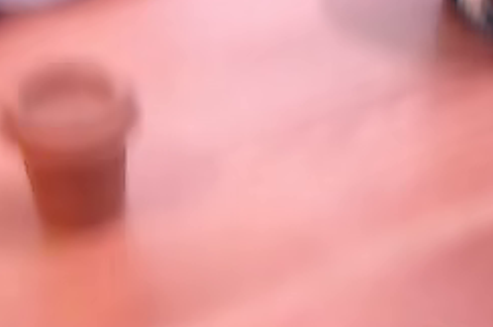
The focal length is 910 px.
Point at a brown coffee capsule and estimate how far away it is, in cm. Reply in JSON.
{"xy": [69, 114], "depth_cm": 19.0}
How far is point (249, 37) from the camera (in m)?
0.269
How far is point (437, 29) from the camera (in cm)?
26.6
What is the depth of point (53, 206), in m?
0.198
